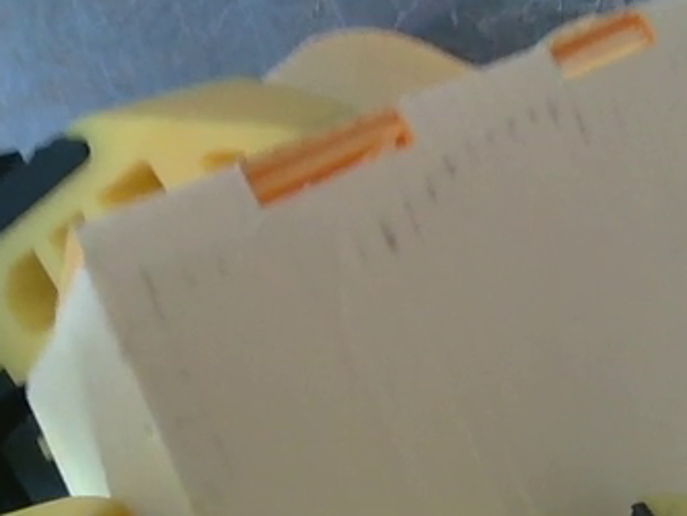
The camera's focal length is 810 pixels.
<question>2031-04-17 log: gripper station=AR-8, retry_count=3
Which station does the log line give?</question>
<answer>The log line gives the station as AR-8.</answer>
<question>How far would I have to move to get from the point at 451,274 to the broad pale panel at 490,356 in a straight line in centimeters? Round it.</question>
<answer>Roughly 1 centimetre</answer>
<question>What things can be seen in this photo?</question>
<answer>There is a large pale panel with orange pieces along its edge, a yellow part with holes, some black parts and a grey-blue surface behind.</answer>
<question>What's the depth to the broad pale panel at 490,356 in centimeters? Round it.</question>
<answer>Roughly 9 centimetres</answer>
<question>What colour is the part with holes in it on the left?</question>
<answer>It is yellow.</answer>
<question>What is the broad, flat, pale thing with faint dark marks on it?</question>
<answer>It looks like a flat panel or the side of a box, but its exact use isn't clear.</answer>
